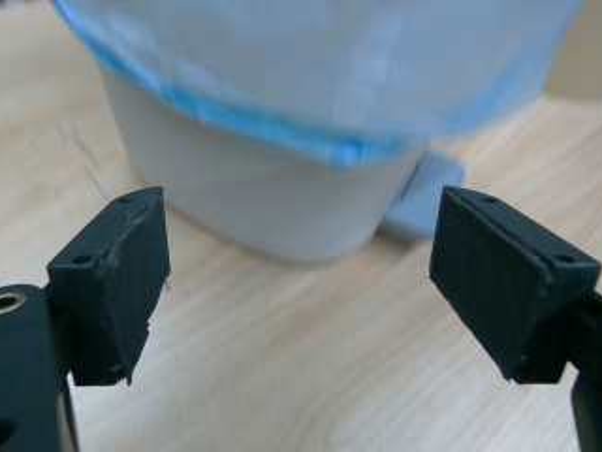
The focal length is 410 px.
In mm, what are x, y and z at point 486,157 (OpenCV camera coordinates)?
(142, -53, 324)

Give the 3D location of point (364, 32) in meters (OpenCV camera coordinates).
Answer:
(0.016, -0.050, 0.107)

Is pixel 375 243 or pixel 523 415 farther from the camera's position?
pixel 375 243

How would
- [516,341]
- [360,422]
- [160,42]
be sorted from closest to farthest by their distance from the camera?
[516,341], [160,42], [360,422]

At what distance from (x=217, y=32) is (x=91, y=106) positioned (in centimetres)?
23.2

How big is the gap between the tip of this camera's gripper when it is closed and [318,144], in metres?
0.035

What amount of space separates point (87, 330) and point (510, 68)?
137mm

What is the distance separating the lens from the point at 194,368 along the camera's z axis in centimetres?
20.0

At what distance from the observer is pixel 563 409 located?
213mm

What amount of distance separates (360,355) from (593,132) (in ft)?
0.982

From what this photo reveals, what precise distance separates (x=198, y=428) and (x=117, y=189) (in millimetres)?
156

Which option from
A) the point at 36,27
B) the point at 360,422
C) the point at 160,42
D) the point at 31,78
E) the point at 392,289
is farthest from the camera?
the point at 36,27

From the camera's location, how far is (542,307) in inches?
2.79

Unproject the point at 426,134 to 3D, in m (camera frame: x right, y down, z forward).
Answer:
(0.039, -0.029, 0.131)

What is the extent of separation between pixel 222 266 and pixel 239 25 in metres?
0.149

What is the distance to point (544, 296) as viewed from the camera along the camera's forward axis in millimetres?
70

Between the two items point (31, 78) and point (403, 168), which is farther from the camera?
point (31, 78)

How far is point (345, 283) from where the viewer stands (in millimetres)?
241

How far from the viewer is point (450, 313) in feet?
0.781

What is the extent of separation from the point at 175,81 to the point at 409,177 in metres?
0.163

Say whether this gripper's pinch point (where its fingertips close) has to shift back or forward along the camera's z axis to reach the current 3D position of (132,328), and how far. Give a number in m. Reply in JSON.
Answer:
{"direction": "back", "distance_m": 0.031}

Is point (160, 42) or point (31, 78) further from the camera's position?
point (31, 78)

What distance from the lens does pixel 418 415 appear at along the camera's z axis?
0.202 meters

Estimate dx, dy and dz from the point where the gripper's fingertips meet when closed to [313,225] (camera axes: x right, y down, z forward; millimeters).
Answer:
(9, 4, 102)

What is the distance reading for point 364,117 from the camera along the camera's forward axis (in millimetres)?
124

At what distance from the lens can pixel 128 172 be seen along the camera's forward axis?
26.7 cm

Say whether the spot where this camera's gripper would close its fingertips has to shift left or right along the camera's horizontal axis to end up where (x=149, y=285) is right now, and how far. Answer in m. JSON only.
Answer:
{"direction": "left", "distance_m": 0.030}
